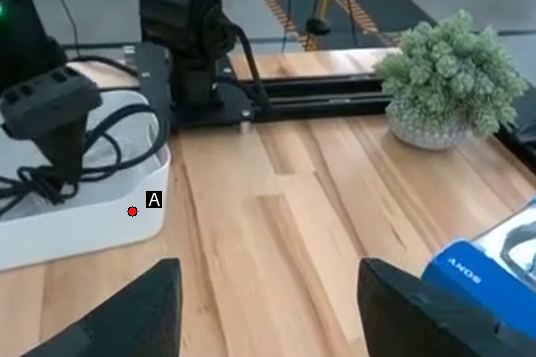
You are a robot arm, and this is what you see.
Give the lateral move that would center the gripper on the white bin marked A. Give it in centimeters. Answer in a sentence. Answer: The side-to-side move that centers the gripper on the white bin marked A is 9.5 centimetres left.
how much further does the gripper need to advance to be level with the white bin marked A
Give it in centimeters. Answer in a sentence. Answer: Ignoring sideways offset, the white bin marked A is ahead of the fingertips along the gripper's axis by 29.8 centimetres.
